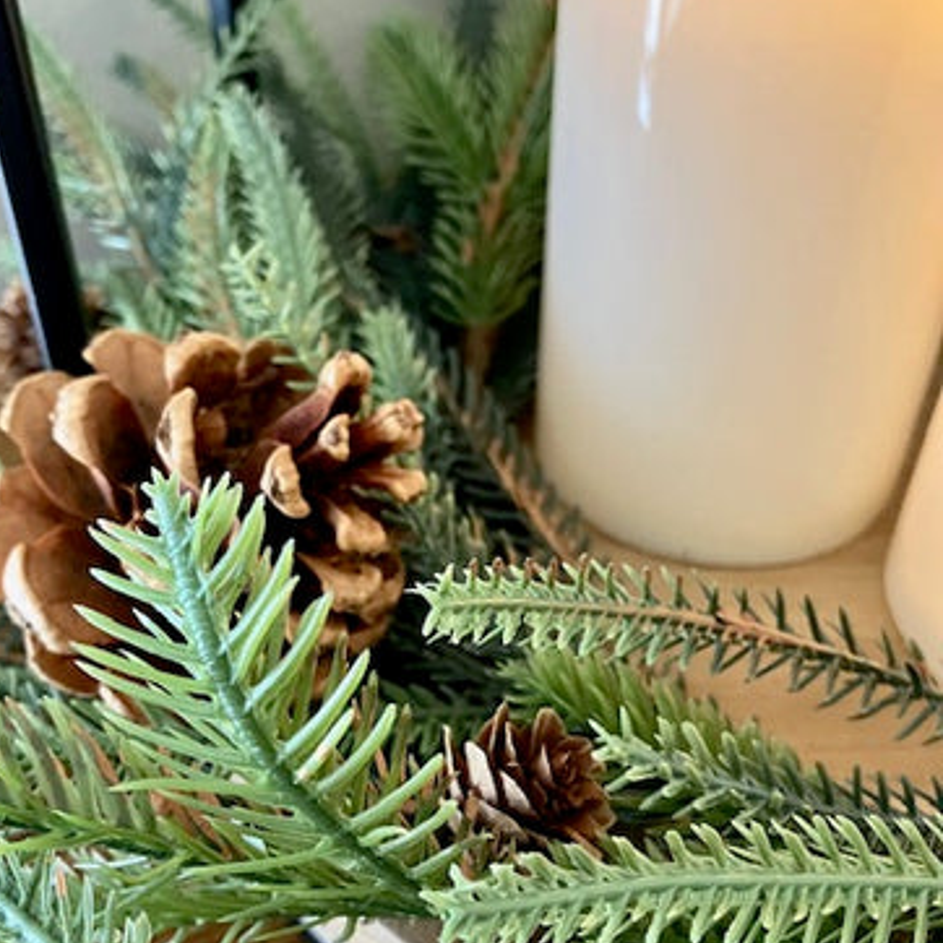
What distance is the brown pinecone at <196, 444> from the camera at in cm? Reply in plain English. -> I'd estimate 29.6 centimetres.
Is the green pine sprig at <261, 707> small enough across to fit a 2 centimetres opening? -> nope
what is distance between the green pine sprig at <261, 707> and the brown pinecone at <196, 444>
Use cm. Reply in plain English. -> Best guess: 8.2 centimetres.
